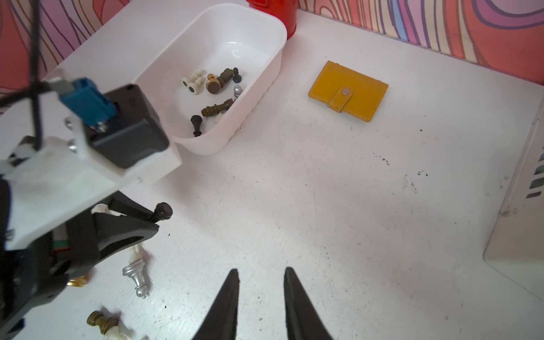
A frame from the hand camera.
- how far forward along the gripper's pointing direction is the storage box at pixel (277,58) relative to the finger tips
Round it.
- 11 inches
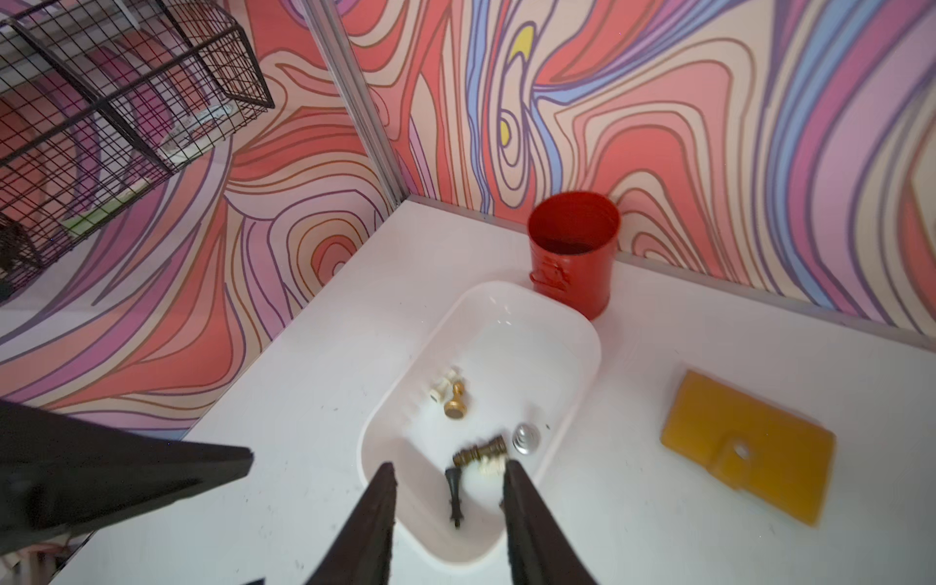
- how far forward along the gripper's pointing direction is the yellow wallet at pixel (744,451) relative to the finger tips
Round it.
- 5 inches
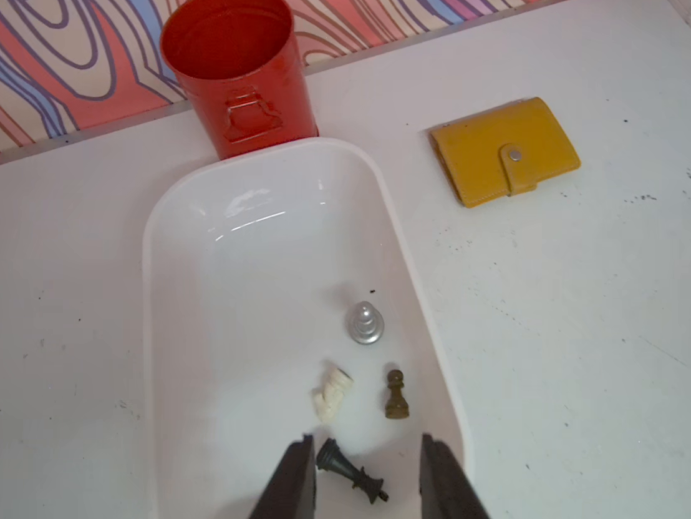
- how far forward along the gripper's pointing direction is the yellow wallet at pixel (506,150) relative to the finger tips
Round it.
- 11 inches
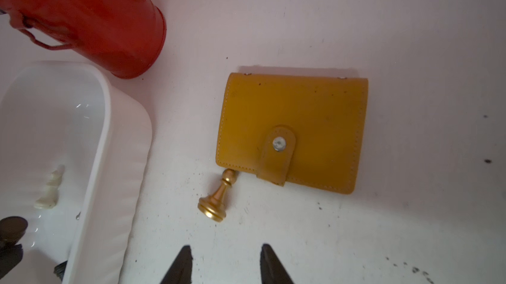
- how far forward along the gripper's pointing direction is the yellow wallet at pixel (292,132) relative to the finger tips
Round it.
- 3 inches
